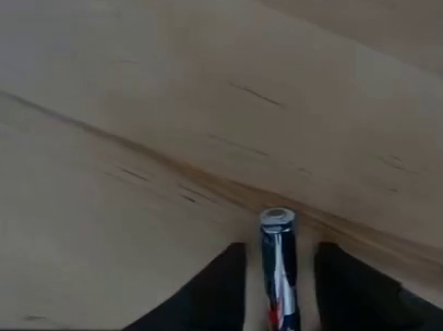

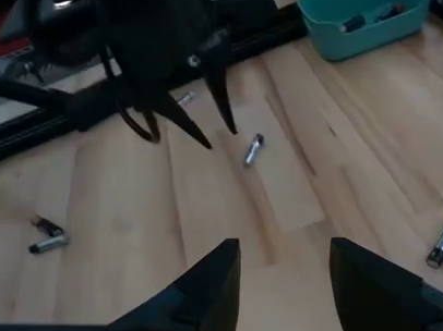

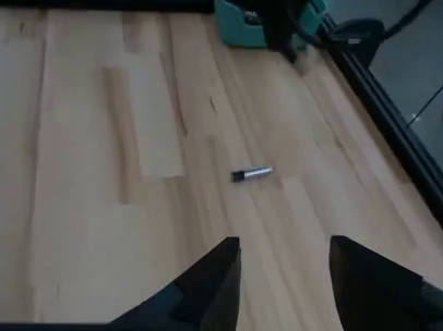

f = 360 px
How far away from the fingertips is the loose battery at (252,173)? About 25.8 cm straight-line.
